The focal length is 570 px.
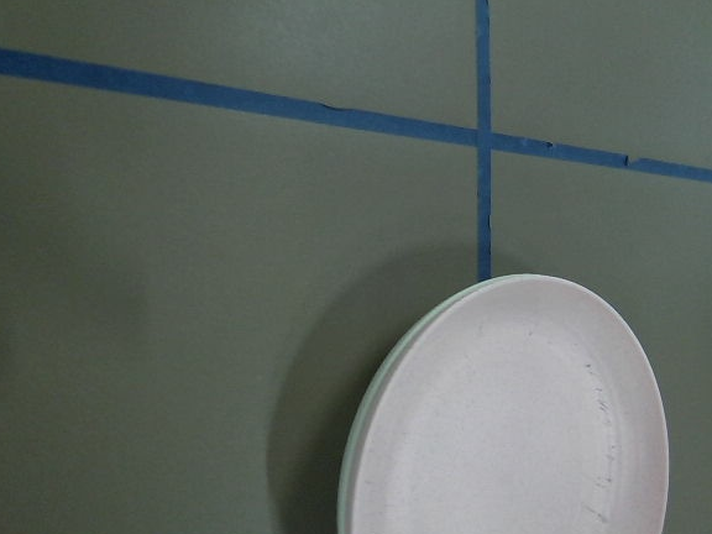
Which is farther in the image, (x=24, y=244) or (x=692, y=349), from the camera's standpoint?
(x=692, y=349)

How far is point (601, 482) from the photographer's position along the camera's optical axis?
35.2 centimetres

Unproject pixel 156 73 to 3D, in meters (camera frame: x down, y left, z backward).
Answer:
(-0.084, 0.087, -0.253)

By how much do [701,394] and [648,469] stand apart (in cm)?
10.6

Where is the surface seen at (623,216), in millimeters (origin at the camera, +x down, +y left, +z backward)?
(-34, -181, -387)

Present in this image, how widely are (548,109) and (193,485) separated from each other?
29.1 cm

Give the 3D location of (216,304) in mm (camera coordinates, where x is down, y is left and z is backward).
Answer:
(17, 63, -261)

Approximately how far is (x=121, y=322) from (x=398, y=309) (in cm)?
13.6

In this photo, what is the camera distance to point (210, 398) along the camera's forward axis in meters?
0.259

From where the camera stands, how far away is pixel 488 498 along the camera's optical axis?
0.313 meters

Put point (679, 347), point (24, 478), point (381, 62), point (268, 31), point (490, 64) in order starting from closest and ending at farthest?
point (24, 478)
point (268, 31)
point (381, 62)
point (490, 64)
point (679, 347)

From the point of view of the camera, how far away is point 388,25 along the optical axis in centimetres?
30.6

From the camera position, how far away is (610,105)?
382 millimetres

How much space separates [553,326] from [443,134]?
126 mm

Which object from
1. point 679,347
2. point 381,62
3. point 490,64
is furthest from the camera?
point 679,347

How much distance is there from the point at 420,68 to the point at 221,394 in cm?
19.9

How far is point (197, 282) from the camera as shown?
0.845 feet

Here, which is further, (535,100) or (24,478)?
(535,100)

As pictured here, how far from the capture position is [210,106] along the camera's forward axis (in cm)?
26.3

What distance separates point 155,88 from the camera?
0.251m

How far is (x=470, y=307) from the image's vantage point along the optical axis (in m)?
0.288

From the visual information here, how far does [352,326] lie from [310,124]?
0.103 meters

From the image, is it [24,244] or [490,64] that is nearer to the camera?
[24,244]
